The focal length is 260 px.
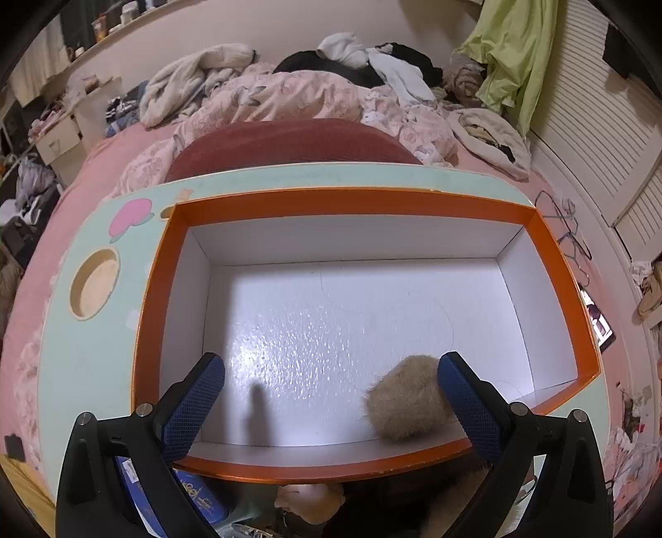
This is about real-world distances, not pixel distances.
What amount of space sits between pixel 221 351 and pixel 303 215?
98 millimetres

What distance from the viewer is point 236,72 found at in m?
0.72

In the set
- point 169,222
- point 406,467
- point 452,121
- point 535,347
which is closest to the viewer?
point 406,467

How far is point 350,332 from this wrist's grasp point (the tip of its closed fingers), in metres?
0.03

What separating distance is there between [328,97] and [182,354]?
1.615 ft

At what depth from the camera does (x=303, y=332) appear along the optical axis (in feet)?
0.51

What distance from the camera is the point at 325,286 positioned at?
17.1 cm

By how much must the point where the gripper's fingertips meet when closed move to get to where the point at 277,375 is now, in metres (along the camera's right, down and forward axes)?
(-0.032, 0.020, 0.010)

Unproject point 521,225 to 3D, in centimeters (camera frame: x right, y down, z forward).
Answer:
(14.4, -4.2, 14.9)

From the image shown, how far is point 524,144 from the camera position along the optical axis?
0.55m

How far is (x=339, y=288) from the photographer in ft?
0.56

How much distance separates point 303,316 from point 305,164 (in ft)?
0.53

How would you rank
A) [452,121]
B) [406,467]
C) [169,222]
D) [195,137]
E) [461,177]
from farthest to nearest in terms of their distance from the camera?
[452,121]
[195,137]
[461,177]
[169,222]
[406,467]

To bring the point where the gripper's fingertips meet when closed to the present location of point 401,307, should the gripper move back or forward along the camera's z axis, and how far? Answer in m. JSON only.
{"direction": "forward", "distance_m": 0.035}

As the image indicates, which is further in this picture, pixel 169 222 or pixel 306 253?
pixel 306 253

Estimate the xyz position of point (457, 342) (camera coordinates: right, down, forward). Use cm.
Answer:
(8.5, 4.1, 15.3)

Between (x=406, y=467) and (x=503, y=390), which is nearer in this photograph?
(x=406, y=467)

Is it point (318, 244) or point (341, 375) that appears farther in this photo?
point (318, 244)

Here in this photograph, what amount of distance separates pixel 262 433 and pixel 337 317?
86 mm

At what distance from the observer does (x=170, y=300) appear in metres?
0.11

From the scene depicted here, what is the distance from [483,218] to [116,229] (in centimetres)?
33.2

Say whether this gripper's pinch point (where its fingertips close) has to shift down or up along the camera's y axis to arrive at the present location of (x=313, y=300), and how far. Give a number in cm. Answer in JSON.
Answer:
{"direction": "up", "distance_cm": 2.2}

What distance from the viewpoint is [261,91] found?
13.77 inches

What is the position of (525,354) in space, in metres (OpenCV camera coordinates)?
(0.146, 0.055, 0.145)

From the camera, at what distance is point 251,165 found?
245 millimetres

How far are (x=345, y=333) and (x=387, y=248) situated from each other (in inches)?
2.54

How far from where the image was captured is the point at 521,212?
0.456 feet
